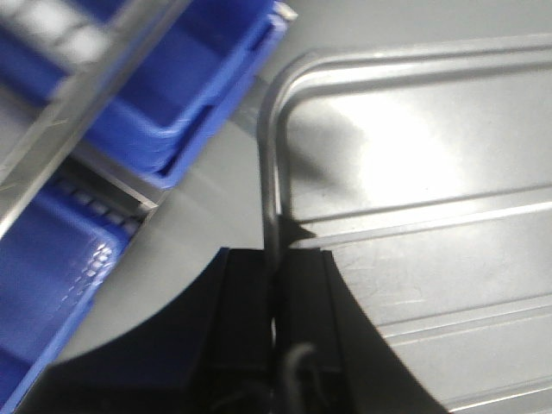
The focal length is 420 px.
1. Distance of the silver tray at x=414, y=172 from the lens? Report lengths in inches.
5.9 in
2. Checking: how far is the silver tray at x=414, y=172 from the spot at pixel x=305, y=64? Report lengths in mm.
57 mm
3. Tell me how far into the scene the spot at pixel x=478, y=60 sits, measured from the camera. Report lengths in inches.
5.6 in
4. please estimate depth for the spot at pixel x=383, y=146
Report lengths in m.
0.145 m
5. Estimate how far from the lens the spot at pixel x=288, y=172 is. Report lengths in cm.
13.6 cm
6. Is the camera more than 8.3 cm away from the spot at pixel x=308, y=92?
Yes
